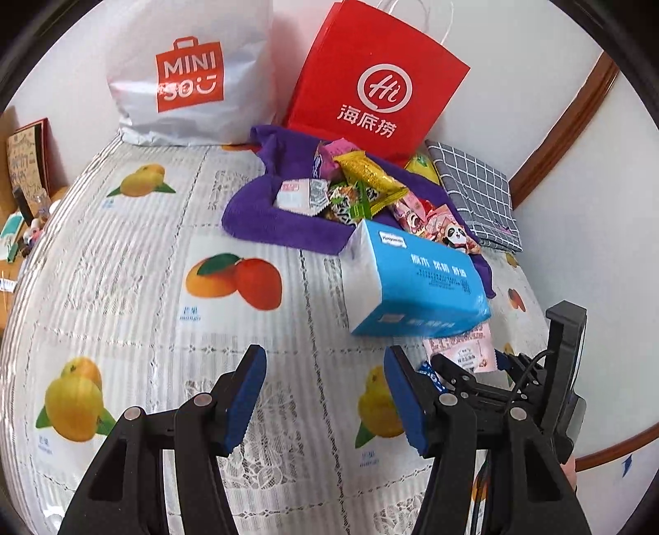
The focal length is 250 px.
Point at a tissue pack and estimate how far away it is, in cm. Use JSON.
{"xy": [412, 284], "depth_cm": 19.6}
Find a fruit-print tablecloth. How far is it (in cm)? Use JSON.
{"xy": [124, 268], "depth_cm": 16.5}
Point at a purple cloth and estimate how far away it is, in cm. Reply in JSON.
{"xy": [264, 214], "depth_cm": 21.5}
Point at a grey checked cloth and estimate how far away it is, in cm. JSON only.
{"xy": [474, 194], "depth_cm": 48.0}
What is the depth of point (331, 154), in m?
0.275
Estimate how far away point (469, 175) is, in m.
0.483
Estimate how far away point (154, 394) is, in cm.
13.0
